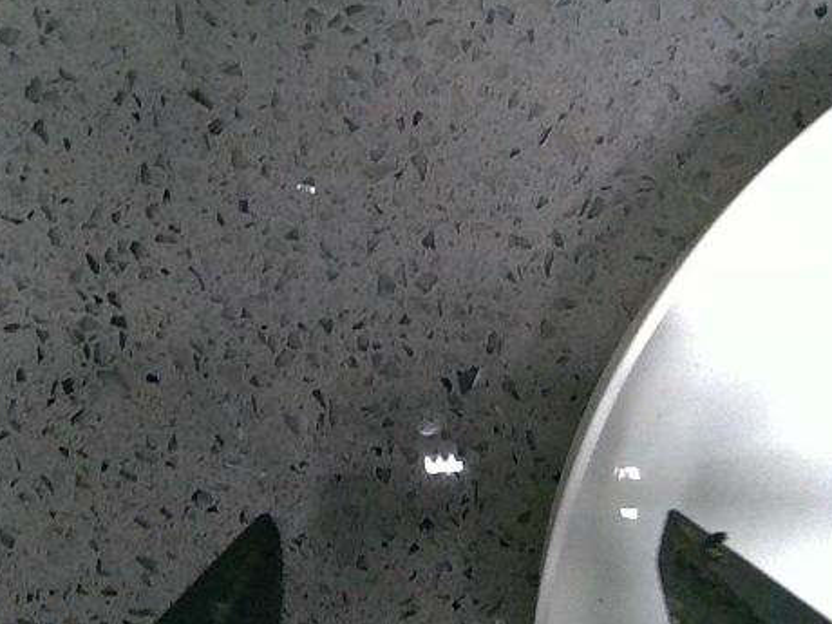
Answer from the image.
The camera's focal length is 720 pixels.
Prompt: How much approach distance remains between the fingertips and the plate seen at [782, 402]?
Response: 1.9cm.

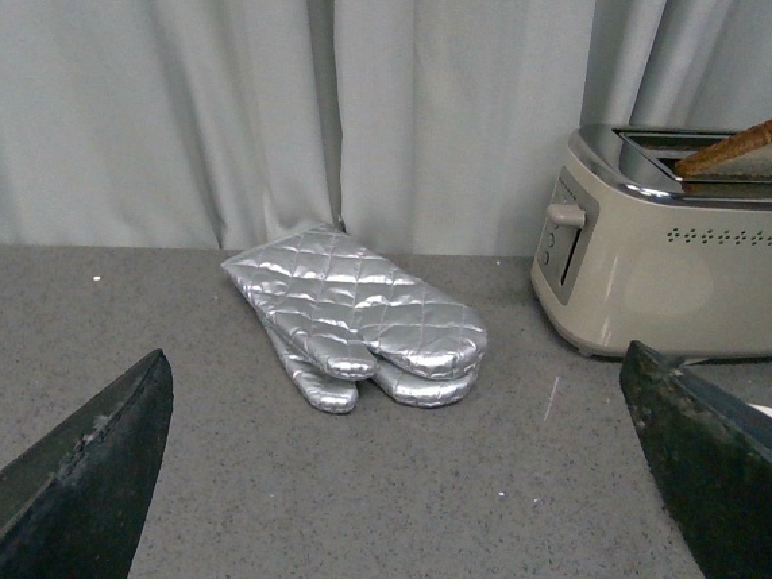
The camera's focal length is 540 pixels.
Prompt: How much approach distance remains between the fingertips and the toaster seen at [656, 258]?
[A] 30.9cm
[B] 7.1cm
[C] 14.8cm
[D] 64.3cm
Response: A

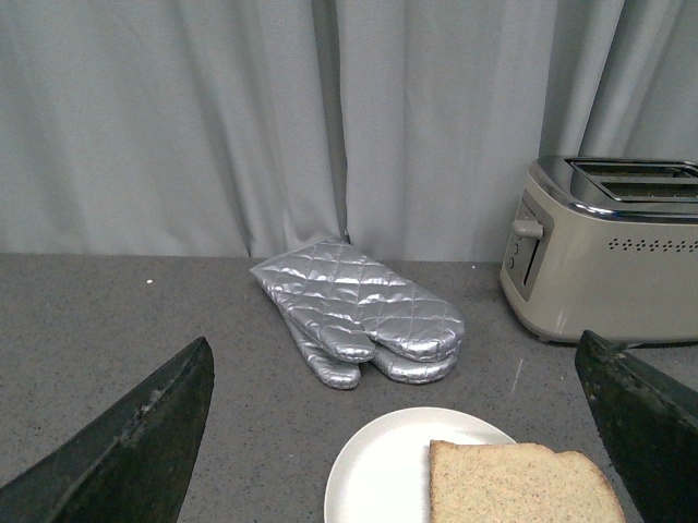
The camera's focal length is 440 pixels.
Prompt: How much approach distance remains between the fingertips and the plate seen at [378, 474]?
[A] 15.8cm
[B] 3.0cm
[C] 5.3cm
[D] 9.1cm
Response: A

